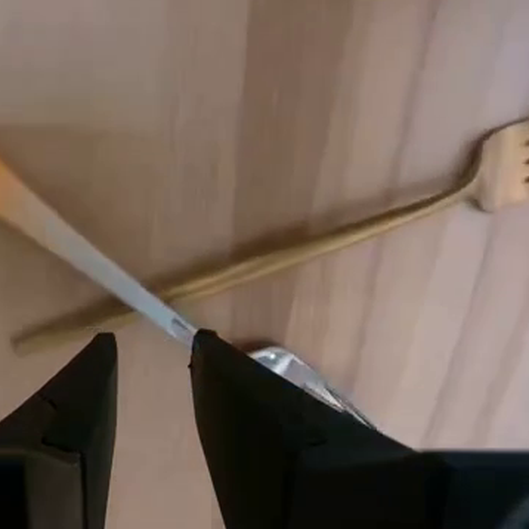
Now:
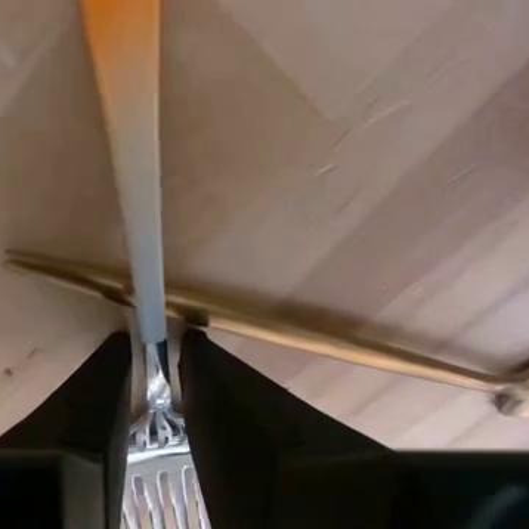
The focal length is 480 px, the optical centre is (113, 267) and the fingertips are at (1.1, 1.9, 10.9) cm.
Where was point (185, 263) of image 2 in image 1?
[146, 267]
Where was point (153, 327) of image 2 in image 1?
[159, 313]
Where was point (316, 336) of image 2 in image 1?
[280, 254]
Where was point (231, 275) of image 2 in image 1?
[183, 255]
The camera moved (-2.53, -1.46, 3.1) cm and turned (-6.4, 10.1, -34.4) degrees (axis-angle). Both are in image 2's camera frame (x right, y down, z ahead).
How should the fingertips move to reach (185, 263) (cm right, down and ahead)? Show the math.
Match in image 1: (146, 267)
Lens distortion: small
Corrected for the turn = (146, 267) rotated by (6.4, -10.1, 34.4) degrees = (76, 210)
Parallax in x = 76 − 185 = -109 px
Pixels from centre = 76 − 113 = -37 px
Depth = (focal length × move right − pixels from centre × move ahead) / parallax = (480 × (-2.53) − (-37) × 3.1) / (-109) = (-1214.4 − (-114.7)) / (-109) = -1099.7 / (-109) = 10.1 cm
Right of the camera = (x − centre x) × depth / focal length = (185 − 113) × 10.1 / 480 = 1.5 cm
Down from the camera = (y − centre y) × depth / focal length = (263 − 267) × 10.1 / 480 = -0.1 cm
Offset = (right, down, depth) − fingertips = (1.5, -0.1, 10.1) − (1.1, 1.9, 10.9) = (0.4, -2.0, -0.8) cm
Between the fingers? no
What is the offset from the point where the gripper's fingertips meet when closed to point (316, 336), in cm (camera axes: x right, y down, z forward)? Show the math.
Match in image 1: (280, 254)
Lens distortion: small
Corrected for the turn = (280, 254) rotated by (6.4, -10.1, 34.4) degrees = (189, 273)
Parallax in x = 189 − 316 = -127 px
Pixels from centre = 189 − 113 = 76 px
Depth = (focal length × move right − pixels from centre × move ahead) / parallax = (480 × (-2.53) − 76 × 3.1) / (-127) = (-1214.4 − 235.6) / (-127) = -1450 / (-127) = 11.4 cm
Right of the camera = (x − centre x) × depth / focal length = (316 − 113) × 11.4 / 480 = 4.8 cm
Down from the camera = (y − centre y) × depth / focal length = (336 − 267) × 11.4 / 480 = 1.6 cm
Offset = (right, down, depth) − fingertips = (4.8, 1.6, 11.4) − (1.1, 1.9, 10.9) = (3.7, -0.3, 0.5) cm
Between the fingers? maybe
